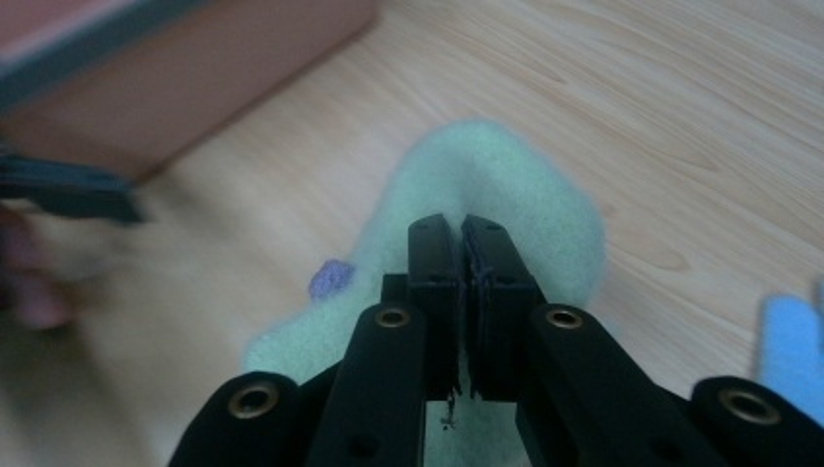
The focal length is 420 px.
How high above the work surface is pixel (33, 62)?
8.5 centimeters.

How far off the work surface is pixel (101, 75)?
6.8 centimeters.

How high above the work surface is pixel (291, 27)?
3.6 centimeters.

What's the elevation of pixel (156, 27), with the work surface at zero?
7.5 centimeters.

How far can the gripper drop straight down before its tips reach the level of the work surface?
9.0 centimeters.

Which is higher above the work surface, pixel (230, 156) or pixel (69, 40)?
Pixel (69, 40).

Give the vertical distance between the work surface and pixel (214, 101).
2.1 centimeters.

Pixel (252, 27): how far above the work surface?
4.9 centimeters.

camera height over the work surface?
19.3 centimeters.

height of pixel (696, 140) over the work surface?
0.0 centimeters.

